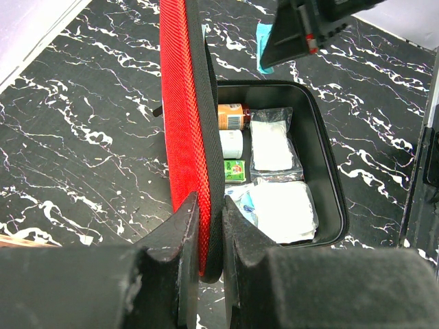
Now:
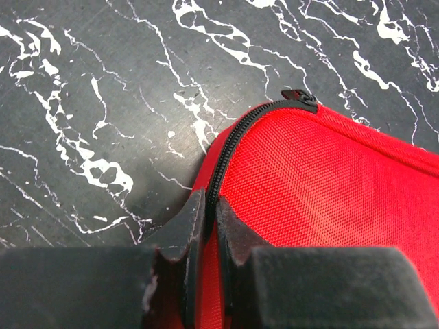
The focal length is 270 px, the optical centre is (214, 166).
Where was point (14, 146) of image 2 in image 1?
[50, 133]
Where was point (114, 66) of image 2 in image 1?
[94, 90]
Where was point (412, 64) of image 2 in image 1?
[251, 57]
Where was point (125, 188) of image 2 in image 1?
[108, 143]
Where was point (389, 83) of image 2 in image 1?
[241, 69]
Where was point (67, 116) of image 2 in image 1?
[74, 116]
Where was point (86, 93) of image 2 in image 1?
[82, 104]
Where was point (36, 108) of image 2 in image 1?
[59, 115]
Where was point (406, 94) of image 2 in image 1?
[252, 71]
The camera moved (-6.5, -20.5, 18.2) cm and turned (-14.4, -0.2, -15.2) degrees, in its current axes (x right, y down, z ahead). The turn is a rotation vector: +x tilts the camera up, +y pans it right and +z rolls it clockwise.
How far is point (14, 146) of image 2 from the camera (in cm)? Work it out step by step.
Same point in image 1: (50, 133)
Lens distortion: small
With the camera's turn undone = (50, 133) rotated by (14.4, 0.2, 15.2) degrees = (62, 14)
Parallax in y = 14 - 146 = -132 px
Pixels from centre = 14 - 166 = -152 px
Depth = (focal length * move down - pixels from centre * move ahead) / parallax = (270 * (-20.5) - (-152) * 18.2) / (-132) = (-5535 - (-2766.4)) / (-132) = -2768.6 / (-132) = 21.0 cm
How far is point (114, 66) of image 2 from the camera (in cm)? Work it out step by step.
Same point in image 1: (94, 90)
Lens distortion: small
With the camera's turn undone = (94, 90) rotated by (14.4, 0.2, 15.2) degrees = (117, -24)
Parallax in y = -24 - 66 = -90 px
Pixels from centre = -24 - 166 = -190 px
Depth = (focal length * move down - pixels from centre * move ahead) / parallax = (270 * (-20.5) - (-190) * 18.2) / (-90) = (-5535 - (-3458)) / (-90) = -2077 / (-90) = 23.1 cm
